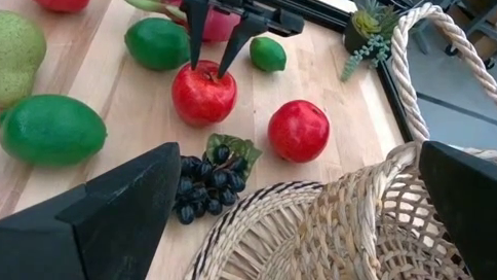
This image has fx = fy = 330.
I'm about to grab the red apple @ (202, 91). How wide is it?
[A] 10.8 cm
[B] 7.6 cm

B

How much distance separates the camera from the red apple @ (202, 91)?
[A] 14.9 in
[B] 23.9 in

A

